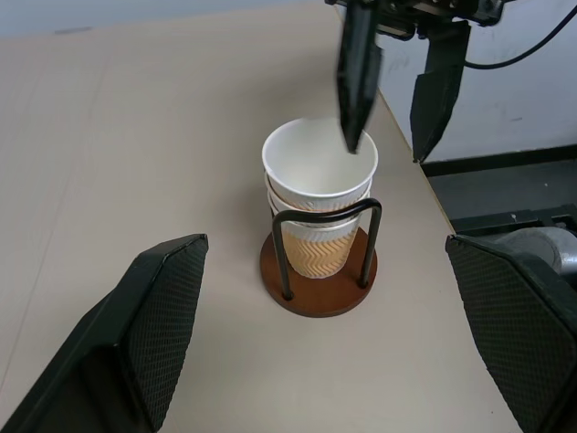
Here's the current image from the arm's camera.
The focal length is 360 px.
Compare the depth of the spot at [515, 390] and the spot at [15, 237]; which is closer to the camera? Reply in plain English.
=> The spot at [515, 390], I think.
So how far away from us is the spot at [365, 170] in this picture? Report lengths in m. Reply in plain English.
=> It's roughly 0.244 metres from the lens.
What's farther from the viewpoint: the spot at [308, 350] or the spot at [84, 142]? Reply in plain English.
=> It would be the spot at [84, 142].
Find the distance between the spot at [67, 279] and the spot at [84, 142]. Report lengths in m. Reply in plain English.
=> Straight line: 0.194 metres.
In this photo, does the spot at [288, 251] lie less than 0.6 metres from the point the shot was taken from?
=> yes
